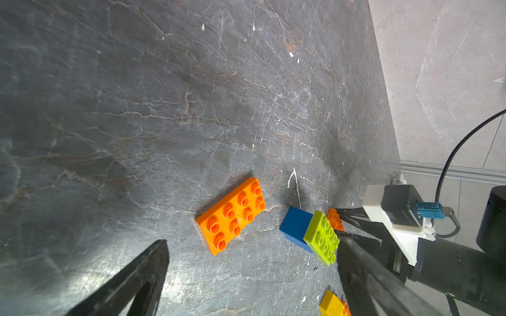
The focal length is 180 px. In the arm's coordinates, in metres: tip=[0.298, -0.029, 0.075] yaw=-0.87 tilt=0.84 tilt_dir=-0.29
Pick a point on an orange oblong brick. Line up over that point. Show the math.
Orange oblong brick: pixel (222, 223)
Spot straight below the gripper: (203, 219)
Offset right in the image ~ 0.015 m
Offset up in the image ~ -0.006 m
Image right, in the arm's axes = (cos(yaw), sin(yaw)) = (cos(-0.87), sin(-0.87)) = (0.645, -0.764)
Image up, in the arm's axes = (-sin(yaw), cos(yaw)) = (0.764, 0.645)
Move = offset right * image right + offset up * image up = 0.015 * (0.645, -0.764) + (-0.006) * (0.764, 0.645) = (0.005, -0.015) m
New position = tip + move = (0.298, -0.029) + (0.005, -0.015) = (0.303, -0.044) m
Length of the move = sqrt(0.005**2 + (-0.015)**2) = 0.016 m
Lined up to begin with (within 0.02 m)? 0.016 < 0.02, so yes
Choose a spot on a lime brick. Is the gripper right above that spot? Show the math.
Lime brick: pixel (320, 237)
Spot straight below the gripper: (203, 219)
Offset right in the image ~ 0.106 m
Offset up in the image ~ -0.036 m
Image right, in the arm's axes = (cos(yaw), sin(yaw)) = (cos(-0.87), sin(-0.87)) = (0.645, -0.764)
Image up, in the arm's axes = (-sin(yaw), cos(yaw)) = (0.764, 0.645)
Move = offset right * image right + offset up * image up = 0.106 * (0.645, -0.764) + (-0.036) * (0.764, 0.645) = (0.041, -0.104) m
New position = tip + move = (0.298, -0.029) + (0.041, -0.104) = (0.339, -0.133) m
Length of the move = sqrt(0.041**2 + (-0.104)**2) = 0.112 m
Lined up (within 0.02 m)? 0.112 >= 0.02, so no
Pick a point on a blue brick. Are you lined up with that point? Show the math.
Blue brick: pixel (297, 218)
Spot straight below the gripper: (203, 219)
Offset right in the image ~ 0.117 m
Offset up in the image ~ -0.031 m
Image right, in the arm's axes = (cos(yaw), sin(yaw)) = (cos(-0.87), sin(-0.87)) = (0.645, -0.764)
Image up, in the arm's axes = (-sin(yaw), cos(yaw)) = (0.764, 0.645)
Move = offset right * image right + offset up * image up = 0.117 * (0.645, -0.764) + (-0.031) * (0.764, 0.645) = (0.052, -0.109) m
New position = tip + move = (0.298, -0.029) + (0.052, -0.109) = (0.350, -0.138) m
Length of the move = sqrt(0.052**2 + (-0.109)**2) = 0.121 m
Lined up (within 0.02 m)? 0.121 >= 0.02, so no
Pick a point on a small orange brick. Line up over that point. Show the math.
Small orange brick: pixel (336, 216)
Spot straight below the gripper: (203, 219)
Offset right in the image ~ 0.240 m
Offset up in the image ~ -0.063 m
Image right, in the arm's axes = (cos(yaw), sin(yaw)) = (cos(-0.87), sin(-0.87)) = (0.645, -0.764)
Image up, in the arm's axes = (-sin(yaw), cos(yaw)) = (0.764, 0.645)
Move = offset right * image right + offset up * image up = 0.240 * (0.645, -0.764) + (-0.063) * (0.764, 0.645) = (0.107, -0.224) m
New position = tip + move = (0.298, -0.029) + (0.107, -0.224) = (0.405, -0.253) m
Length of the move = sqrt(0.107**2 + (-0.224)**2) = 0.248 m
Lined up to begin with (within 0.02 m)? 0.248 >= 0.02, so no
